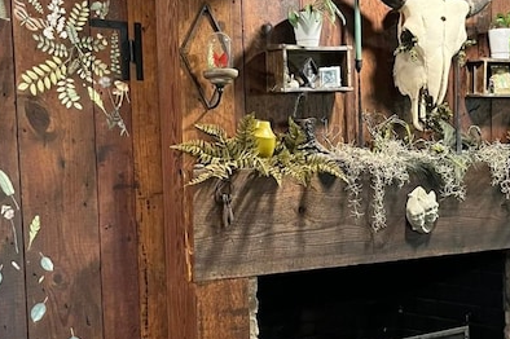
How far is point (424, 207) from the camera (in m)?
2.736
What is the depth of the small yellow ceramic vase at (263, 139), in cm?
239.6
